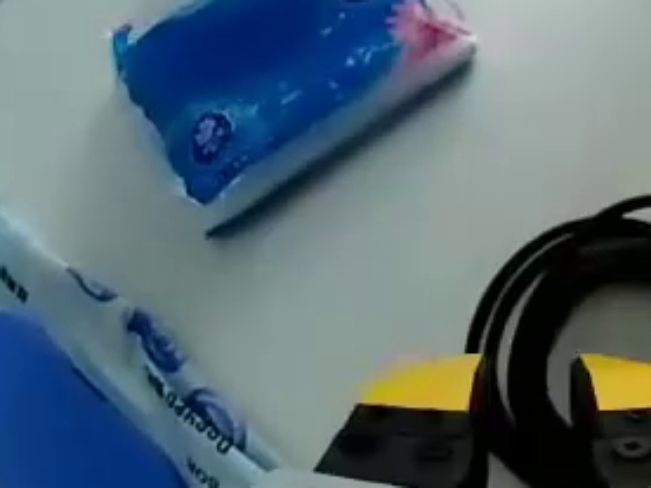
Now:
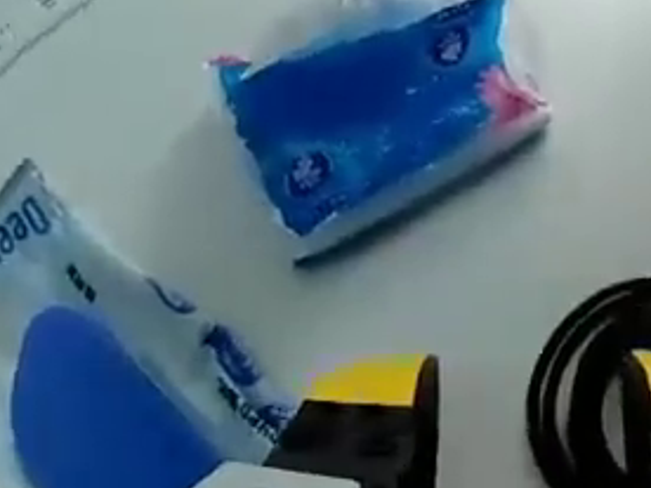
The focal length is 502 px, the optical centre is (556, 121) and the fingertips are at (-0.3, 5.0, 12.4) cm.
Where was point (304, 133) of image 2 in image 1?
[203, 93]
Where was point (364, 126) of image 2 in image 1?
[267, 77]
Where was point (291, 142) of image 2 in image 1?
[190, 104]
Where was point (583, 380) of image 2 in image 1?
[526, 333]
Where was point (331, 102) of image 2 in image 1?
[229, 56]
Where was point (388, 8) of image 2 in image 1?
out of view
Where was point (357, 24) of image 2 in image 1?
out of view
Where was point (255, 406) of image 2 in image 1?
[181, 393]
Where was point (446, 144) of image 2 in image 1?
[356, 87]
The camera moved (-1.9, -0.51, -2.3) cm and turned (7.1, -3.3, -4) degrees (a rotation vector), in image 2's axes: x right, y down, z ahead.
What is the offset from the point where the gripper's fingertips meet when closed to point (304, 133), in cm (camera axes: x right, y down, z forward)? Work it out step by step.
Same point in image 1: (203, 93)
Lens distortion: too large to triangulate
Estimated depth ≈ 17.3 cm
Right of the camera ≈ -9.5 cm
Down from the camera ≈ 0.5 cm
Offset = (right, down, depth) - fingertips = (-9.5, 0.5, 17.3) - (-0.3, 5.0, 12.4) = (-9.2, -4.5, 4.9) cm
Would the fingertips close on that exact spot? no
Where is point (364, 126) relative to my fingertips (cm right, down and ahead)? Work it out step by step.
Same point in image 1: (267, 77)
Lens distortion: too large to triangulate
Estimated depth ≈ 18.5 cm
Right of the camera ≈ -7.5 cm
Down from the camera ≈ 0.2 cm
Offset = (right, down, depth) - fingertips = (-7.5, 0.2, 18.5) - (-0.3, 5.0, 12.4) = (-7.2, -4.8, 6.1) cm
Would the fingertips close on that exact spot? no
